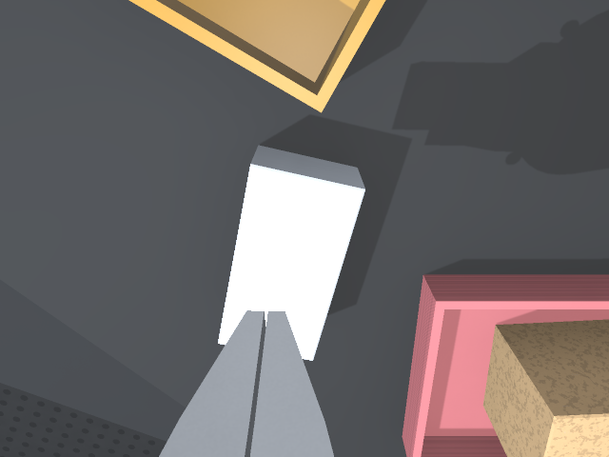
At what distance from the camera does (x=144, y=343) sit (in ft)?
0.753

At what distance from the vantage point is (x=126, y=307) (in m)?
0.220

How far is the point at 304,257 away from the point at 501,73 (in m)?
0.108

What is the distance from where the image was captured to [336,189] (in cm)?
16.1

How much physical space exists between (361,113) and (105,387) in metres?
0.206

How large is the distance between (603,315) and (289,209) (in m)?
0.174

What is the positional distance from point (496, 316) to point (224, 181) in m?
0.151

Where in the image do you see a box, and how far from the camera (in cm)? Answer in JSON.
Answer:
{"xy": [550, 388], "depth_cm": 17.9}

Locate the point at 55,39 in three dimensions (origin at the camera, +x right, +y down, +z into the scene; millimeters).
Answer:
(-97, -74, 167)

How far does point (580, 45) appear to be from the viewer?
0.167 meters

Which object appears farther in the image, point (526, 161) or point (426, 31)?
point (526, 161)

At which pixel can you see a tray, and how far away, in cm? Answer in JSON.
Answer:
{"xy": [473, 347], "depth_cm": 22.6}

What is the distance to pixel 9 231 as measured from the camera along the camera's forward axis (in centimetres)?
20.2

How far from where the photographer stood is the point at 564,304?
0.191 m

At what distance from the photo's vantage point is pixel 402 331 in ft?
0.741

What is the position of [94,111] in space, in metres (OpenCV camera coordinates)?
(-0.088, -0.049, 0.178)

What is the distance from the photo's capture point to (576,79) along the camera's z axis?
0.172m

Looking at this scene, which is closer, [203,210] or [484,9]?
[484,9]

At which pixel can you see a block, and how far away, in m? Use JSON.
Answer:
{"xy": [292, 242], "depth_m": 0.170}

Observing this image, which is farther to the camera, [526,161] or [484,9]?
[526,161]
